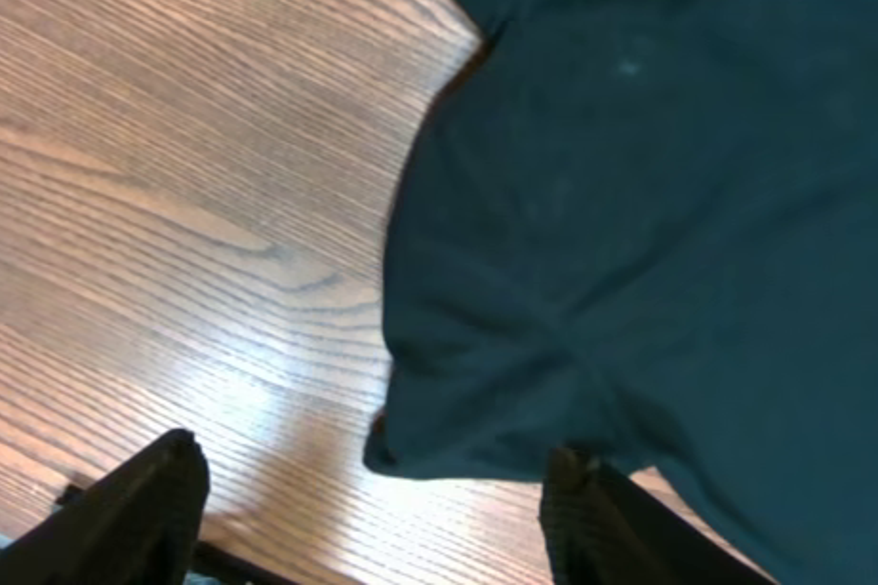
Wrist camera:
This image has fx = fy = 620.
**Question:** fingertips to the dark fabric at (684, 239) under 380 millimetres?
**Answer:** Yes.

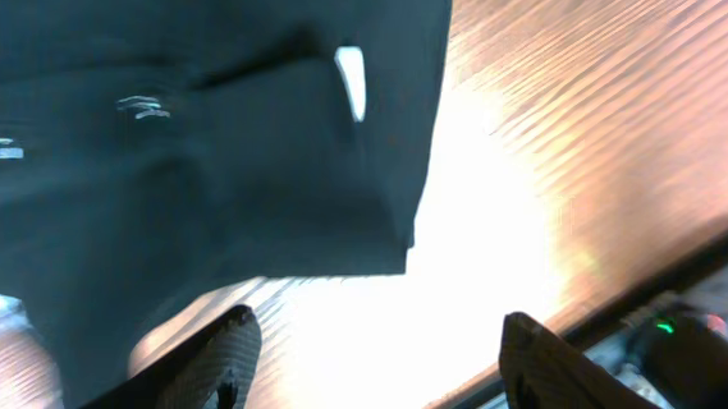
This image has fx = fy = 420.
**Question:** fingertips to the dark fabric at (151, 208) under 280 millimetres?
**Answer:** Yes.

